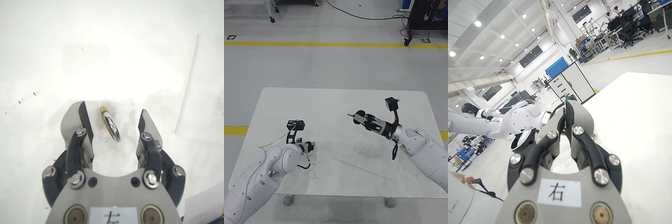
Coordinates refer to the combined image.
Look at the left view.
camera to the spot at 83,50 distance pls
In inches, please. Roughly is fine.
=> 6 in.
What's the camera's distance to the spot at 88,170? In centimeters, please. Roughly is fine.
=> Roughly 7 cm.
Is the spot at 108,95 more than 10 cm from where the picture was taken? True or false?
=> true
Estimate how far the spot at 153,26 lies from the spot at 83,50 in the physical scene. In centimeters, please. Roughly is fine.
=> Around 12 cm.
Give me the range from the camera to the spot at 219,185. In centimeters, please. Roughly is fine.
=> That's 22 cm.
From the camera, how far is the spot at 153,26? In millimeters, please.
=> About 158 mm.
